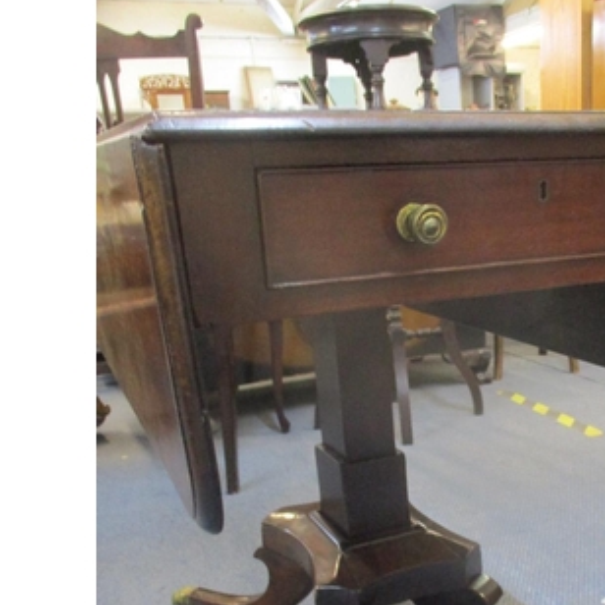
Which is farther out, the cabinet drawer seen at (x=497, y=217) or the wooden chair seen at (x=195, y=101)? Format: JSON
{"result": "wooden chair"}
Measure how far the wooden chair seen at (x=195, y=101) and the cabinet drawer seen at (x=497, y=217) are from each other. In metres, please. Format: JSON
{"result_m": 1.36}
